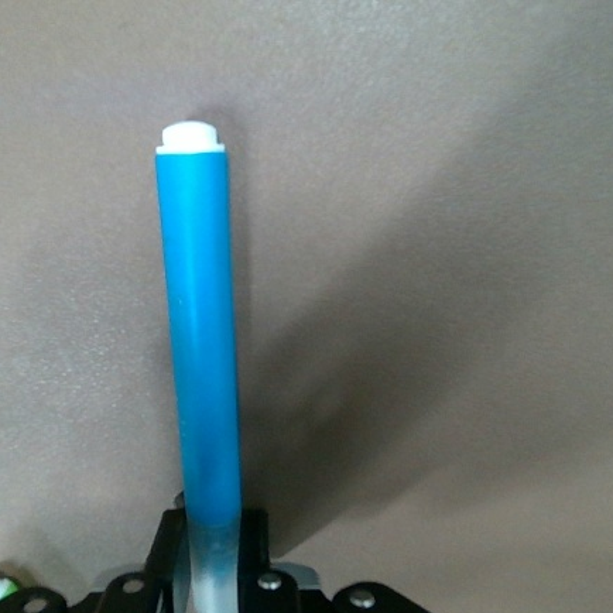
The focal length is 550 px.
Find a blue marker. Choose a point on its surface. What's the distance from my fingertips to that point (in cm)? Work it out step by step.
Where the fingertips would meet: at (214, 540), depth ≈ 16.4 cm
Blue marker: at (201, 353), depth ≈ 12.2 cm
Forward = object depth - fingertip depth = 12.2 - 16.4 = -4.2 cm
Right of the fingertips ≈ 0.0 cm
Down from the fingertips ≈ -5.7 cm
Total distance = √(forward² + right² + down²) = √((-4.2)² + 0.0² + (-5.7)²) = 7.1 cm
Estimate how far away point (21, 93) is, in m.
0.125
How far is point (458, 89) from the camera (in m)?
0.115
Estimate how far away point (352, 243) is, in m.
0.128
